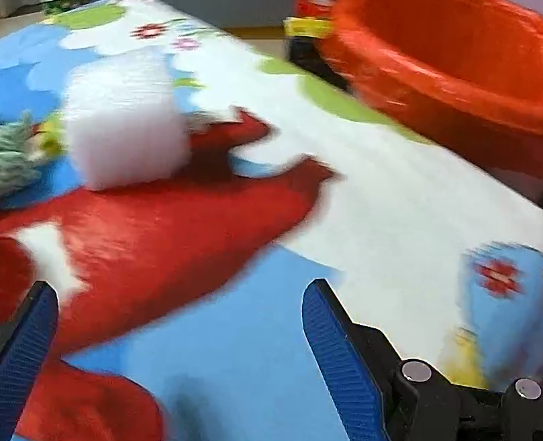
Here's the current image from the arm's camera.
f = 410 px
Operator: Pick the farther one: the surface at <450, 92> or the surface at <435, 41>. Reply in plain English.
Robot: The farther one is the surface at <435, 41>.
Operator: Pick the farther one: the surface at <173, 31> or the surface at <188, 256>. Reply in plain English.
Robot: The farther one is the surface at <173, 31>.
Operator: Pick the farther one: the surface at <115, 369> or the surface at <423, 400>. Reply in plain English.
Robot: The farther one is the surface at <115, 369>.
